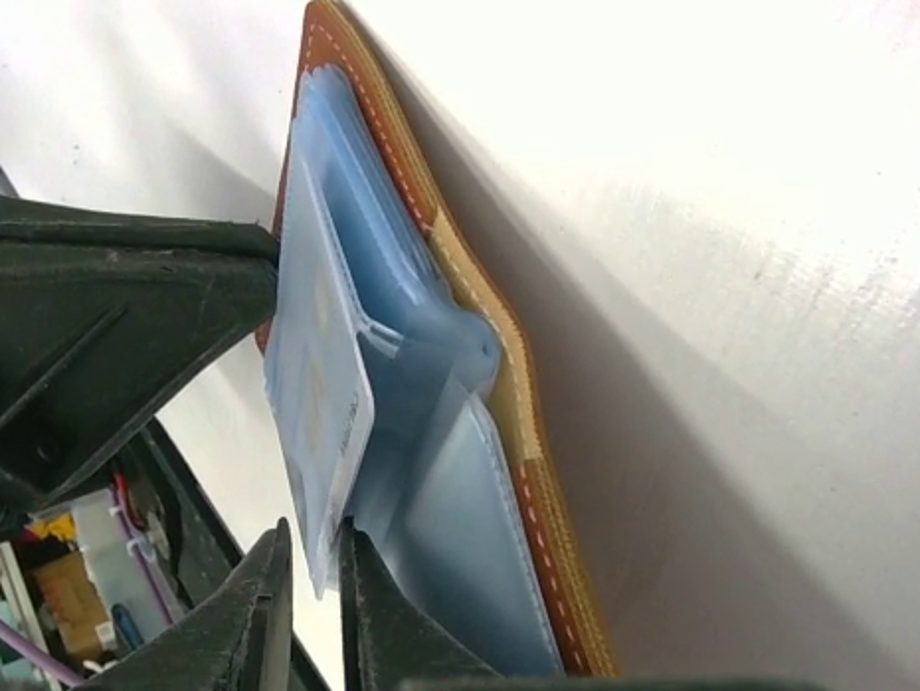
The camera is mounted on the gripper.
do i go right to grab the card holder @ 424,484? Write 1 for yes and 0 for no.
1
